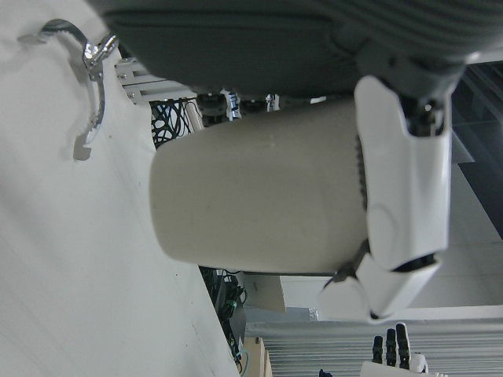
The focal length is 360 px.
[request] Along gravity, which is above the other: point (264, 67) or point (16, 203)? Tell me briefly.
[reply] It's point (264, 67).
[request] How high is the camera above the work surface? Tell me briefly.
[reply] It's 11.1 inches up.
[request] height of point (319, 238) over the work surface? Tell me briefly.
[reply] Its height is 11.1 inches.
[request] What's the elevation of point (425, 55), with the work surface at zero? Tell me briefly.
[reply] It's 11.9 inches up.
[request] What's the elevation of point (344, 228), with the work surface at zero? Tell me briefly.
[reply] It's 11.4 inches up.
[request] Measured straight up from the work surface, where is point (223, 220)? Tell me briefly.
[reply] It's 10.0 inches up.
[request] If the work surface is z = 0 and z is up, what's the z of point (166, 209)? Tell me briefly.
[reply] It's 9.1 inches up.
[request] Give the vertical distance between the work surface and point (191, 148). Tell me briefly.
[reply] It's 9.5 inches up.
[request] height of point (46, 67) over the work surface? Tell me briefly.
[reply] It's 0.0 inches up.
